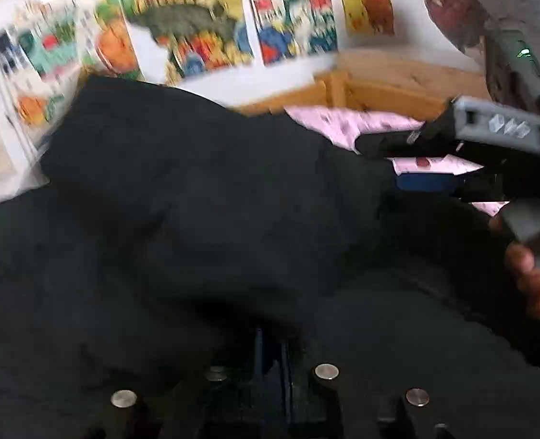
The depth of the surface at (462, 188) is 0.19 meters.
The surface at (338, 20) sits 0.68 meters from the camera.
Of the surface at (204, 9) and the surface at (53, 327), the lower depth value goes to the surface at (53, 327).
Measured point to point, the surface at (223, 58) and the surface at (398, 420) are 0.67 meters apart.
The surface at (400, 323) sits 0.16 meters from the camera.
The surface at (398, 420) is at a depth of 0.06 meters.
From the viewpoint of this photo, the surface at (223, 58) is 0.58 meters away.
